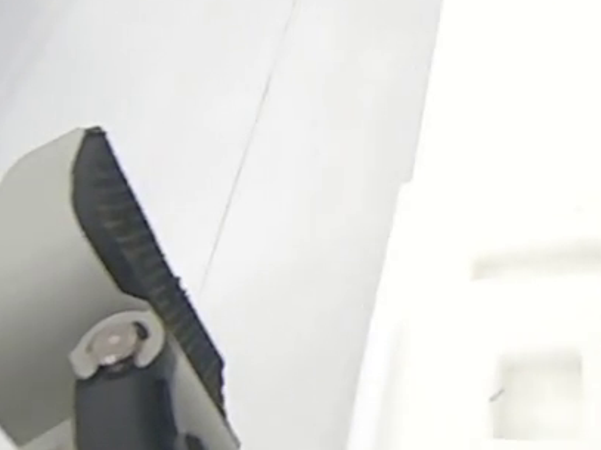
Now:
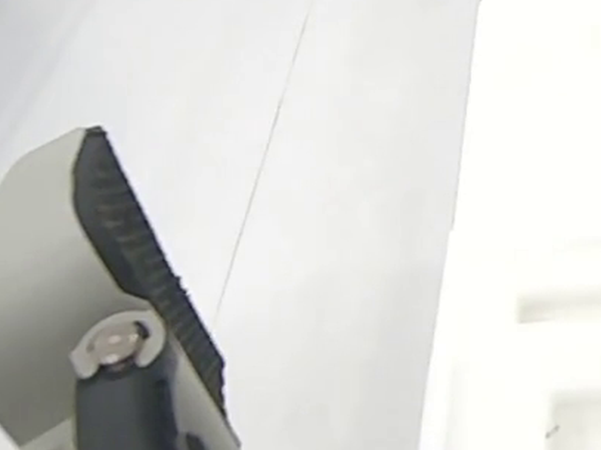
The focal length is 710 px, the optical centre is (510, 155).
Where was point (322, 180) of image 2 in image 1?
[311, 153]
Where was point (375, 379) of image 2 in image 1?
[359, 353]
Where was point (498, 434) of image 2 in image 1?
[440, 397]
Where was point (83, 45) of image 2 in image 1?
[76, 19]
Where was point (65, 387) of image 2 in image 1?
on the gripper
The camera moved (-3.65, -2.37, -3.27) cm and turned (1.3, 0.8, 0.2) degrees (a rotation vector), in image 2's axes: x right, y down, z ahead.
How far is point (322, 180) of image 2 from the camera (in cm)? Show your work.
Match in image 1: (311, 153)
Lens distortion: small
Corrected for the turn = (311, 153) rotated by (-1.3, -0.8, -0.2) degrees = (300, 170)
Parallax in x = 300 - 322 = -22 px
Pixels from centre = 300 - 510 = -210 px
Depth = (focal length * move right - pixels from centre * move ahead) / parallax = (710 * (-3.65) - (-210) * (-3.27)) / (-22) = (-2591.5 - 686.7) / (-22) = -3278.2 / (-22) = 149.0 cm
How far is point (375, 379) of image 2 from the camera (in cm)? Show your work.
Match in image 1: (359, 353)
Lens distortion: small
Corrected for the turn = (359, 353) rotated by (-1.3, -0.8, -0.2) degrees = (348, 372)
Parallax in x = 348 - 375 = -27 px
Pixels from centre = 348 - 510 = -162 px
Depth = (focal length * move right - pixels from centre * move ahead) / parallax = (710 * (-3.65) - (-162) * (-3.27)) / (-27) = (-2591.5 - 529.74) / (-27) = -3121.24 / (-27) = 115.6 cm
